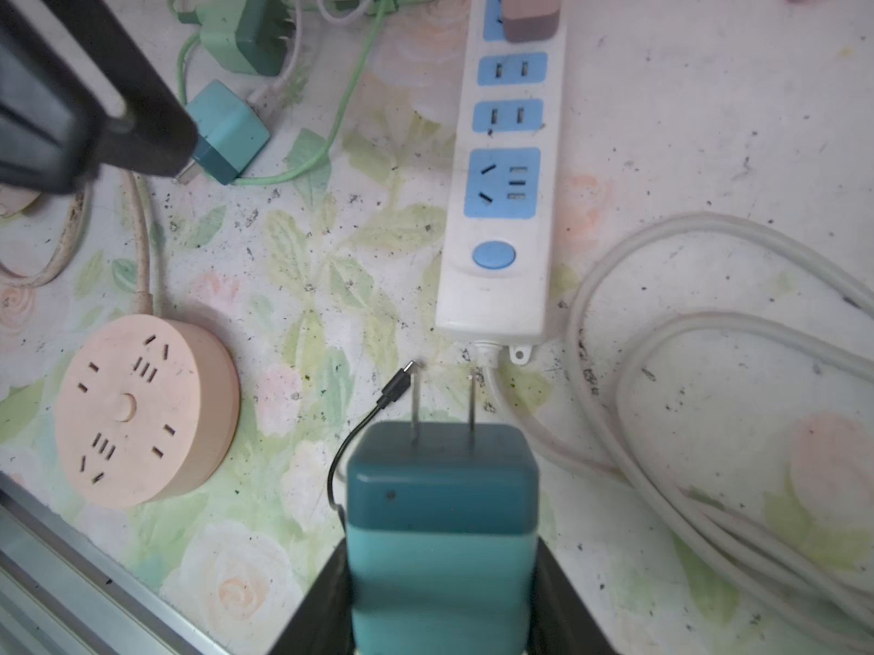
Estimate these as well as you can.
> If the round pink socket is handed over to where the white power strip sits, which way does it travel in the image, left or right?
right
> Is the x-value of the round pink socket larger than that of the white power strip in the image?
no
> Moving at the same steady speed straight from the camera, which could the gripper reach first, the plug or the white power strip?
the plug
